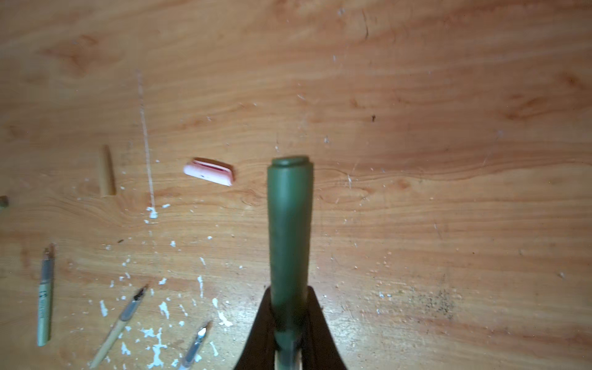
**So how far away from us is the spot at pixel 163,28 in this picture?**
About 10.2 in

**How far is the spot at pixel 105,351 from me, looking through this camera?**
About 10.5 in

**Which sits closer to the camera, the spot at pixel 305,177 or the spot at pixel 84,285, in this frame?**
The spot at pixel 305,177

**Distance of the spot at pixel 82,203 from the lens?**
About 11.2 in

